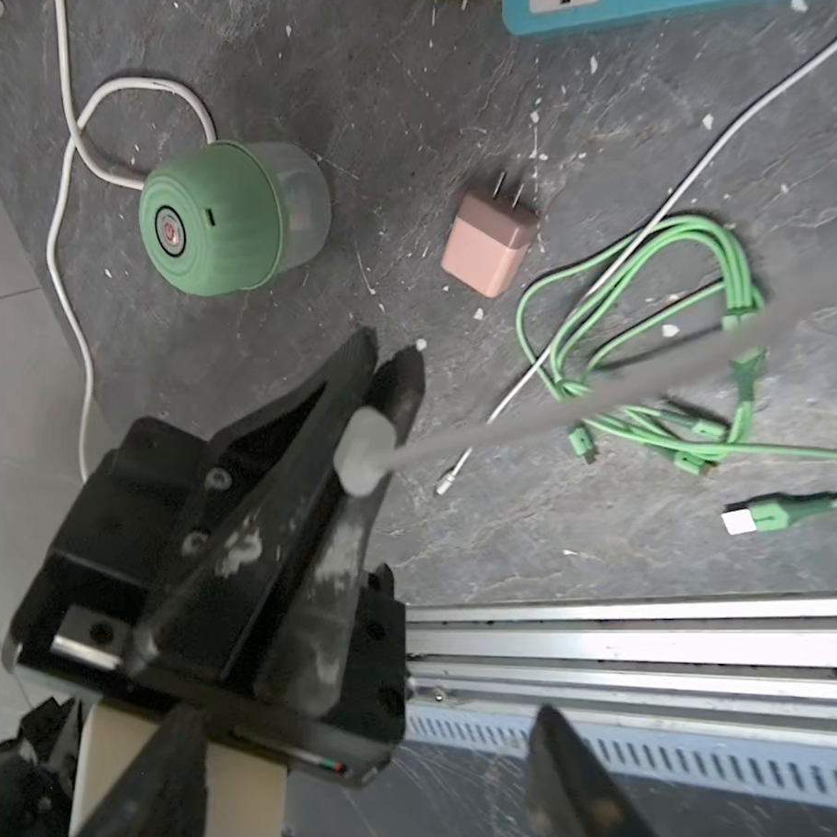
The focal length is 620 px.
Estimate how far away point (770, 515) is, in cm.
32.5
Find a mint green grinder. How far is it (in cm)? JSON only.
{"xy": [236, 204], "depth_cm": 36.1}
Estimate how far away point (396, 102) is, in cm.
38.3
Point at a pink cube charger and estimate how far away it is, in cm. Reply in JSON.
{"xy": [493, 227], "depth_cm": 34.4}
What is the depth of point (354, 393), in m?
0.13
